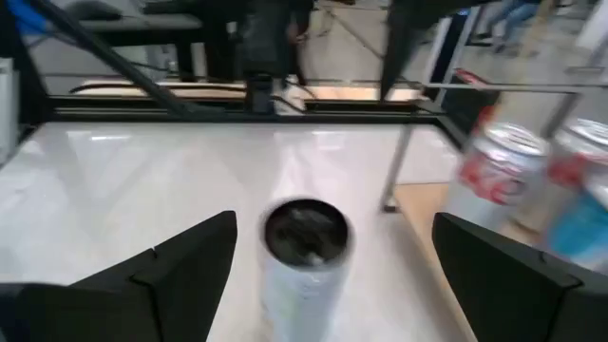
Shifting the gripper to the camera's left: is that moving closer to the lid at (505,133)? No.
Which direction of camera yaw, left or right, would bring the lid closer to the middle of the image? Right.
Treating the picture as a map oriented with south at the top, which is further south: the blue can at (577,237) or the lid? The lid.
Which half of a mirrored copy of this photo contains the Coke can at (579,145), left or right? Left.
